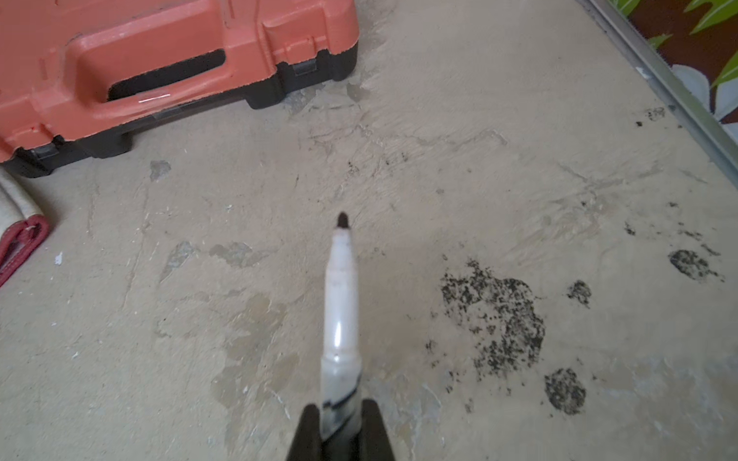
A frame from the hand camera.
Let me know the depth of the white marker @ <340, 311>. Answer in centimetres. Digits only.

8.5

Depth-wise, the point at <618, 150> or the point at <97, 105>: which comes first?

point at <97, 105>

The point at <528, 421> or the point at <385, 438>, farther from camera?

point at <528, 421>

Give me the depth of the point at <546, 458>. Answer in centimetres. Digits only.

15.8

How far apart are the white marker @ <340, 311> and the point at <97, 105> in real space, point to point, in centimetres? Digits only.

21.8

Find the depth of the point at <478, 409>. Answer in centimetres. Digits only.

16.5

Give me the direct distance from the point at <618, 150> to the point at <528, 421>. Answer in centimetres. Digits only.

16.3

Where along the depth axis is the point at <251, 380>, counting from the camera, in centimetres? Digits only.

16.8

